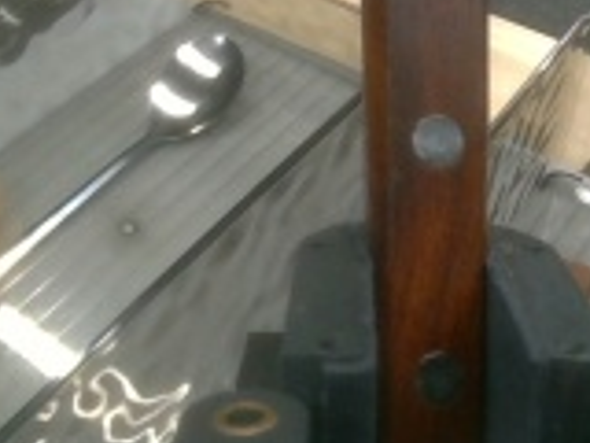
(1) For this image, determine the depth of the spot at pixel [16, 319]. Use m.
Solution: 0.286 meters
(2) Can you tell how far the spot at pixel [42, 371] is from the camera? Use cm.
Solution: 27.3 centimeters
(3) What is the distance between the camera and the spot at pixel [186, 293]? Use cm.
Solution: 21.4 centimeters
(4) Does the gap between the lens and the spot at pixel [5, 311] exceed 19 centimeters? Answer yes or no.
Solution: Yes
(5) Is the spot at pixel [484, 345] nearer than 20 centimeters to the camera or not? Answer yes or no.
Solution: Yes
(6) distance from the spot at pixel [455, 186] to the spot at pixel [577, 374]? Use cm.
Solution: 2.4 centimeters
